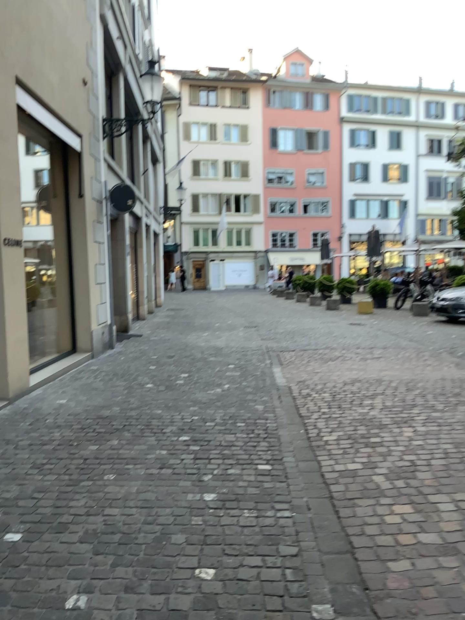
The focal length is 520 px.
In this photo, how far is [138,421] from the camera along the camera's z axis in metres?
4.51

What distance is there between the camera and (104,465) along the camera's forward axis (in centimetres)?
352

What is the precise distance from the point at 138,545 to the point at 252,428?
2003mm

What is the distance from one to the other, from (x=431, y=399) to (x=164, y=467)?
2.66m

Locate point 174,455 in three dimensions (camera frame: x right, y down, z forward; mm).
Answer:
(-414, 1102, 3732)

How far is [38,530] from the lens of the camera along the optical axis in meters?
2.64

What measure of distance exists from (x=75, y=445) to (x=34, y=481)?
25.9 inches

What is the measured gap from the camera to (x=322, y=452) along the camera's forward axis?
3.76m

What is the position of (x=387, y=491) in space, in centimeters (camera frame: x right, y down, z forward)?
(92, 111, 303)

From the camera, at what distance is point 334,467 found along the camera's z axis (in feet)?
11.4

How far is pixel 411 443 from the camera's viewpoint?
12.5ft

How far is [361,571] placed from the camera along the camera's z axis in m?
2.27

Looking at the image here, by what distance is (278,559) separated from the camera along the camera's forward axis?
7.82ft

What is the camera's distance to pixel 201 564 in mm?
2340

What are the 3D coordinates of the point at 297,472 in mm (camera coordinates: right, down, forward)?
(441, 1123, 3422)
